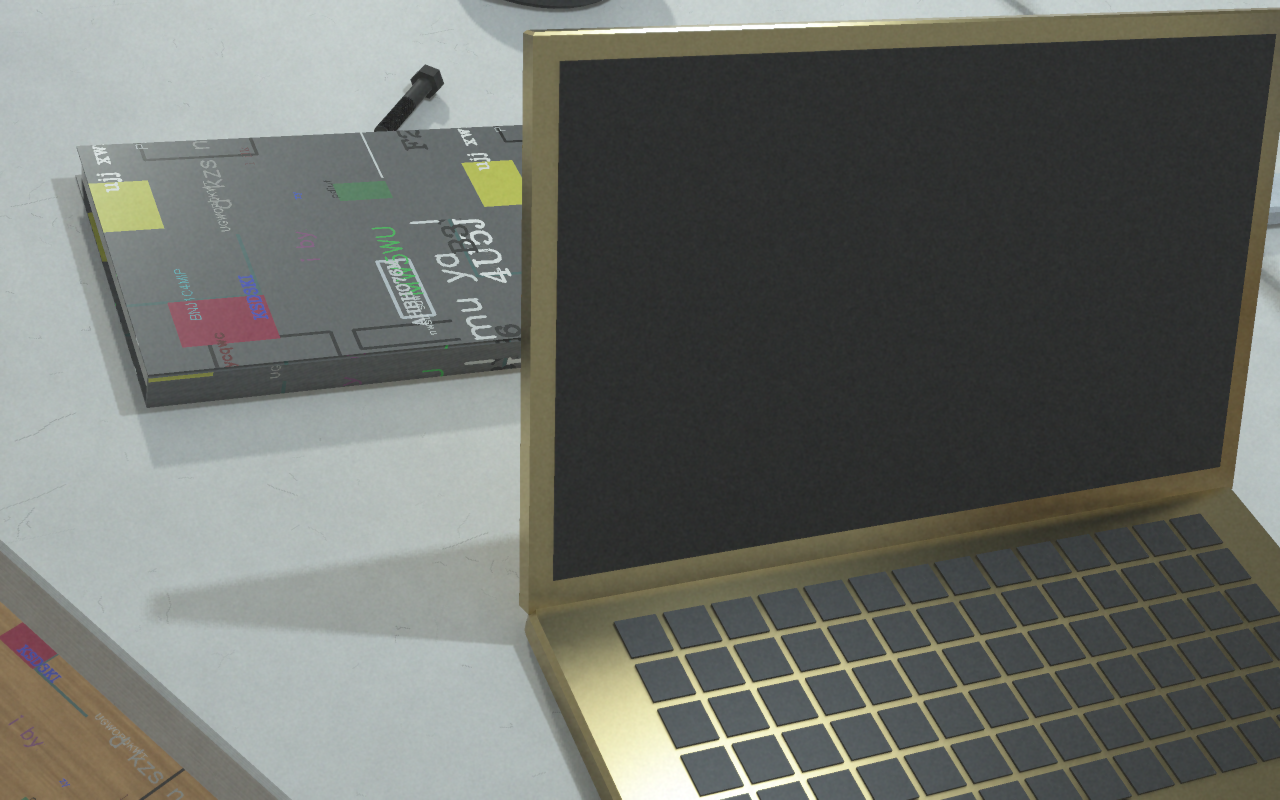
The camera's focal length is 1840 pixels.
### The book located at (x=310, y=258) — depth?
731 millimeters

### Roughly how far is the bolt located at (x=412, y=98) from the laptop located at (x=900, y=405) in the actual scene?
294 millimeters

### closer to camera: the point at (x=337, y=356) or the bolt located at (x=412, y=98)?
the point at (x=337, y=356)

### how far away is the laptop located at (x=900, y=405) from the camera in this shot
674 millimeters

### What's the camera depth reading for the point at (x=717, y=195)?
614 millimeters

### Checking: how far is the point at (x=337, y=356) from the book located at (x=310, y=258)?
57 millimeters

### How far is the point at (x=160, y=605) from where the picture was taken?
609 millimeters

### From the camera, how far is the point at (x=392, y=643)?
619 millimeters

